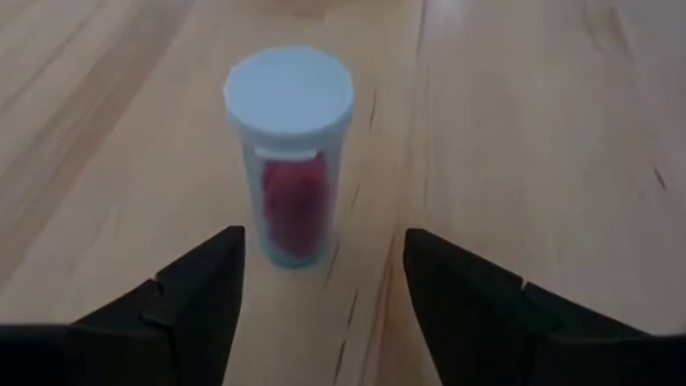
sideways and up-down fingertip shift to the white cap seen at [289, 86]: Left 0.011 m; up 0.043 m.
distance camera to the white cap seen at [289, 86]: 0.091 m.
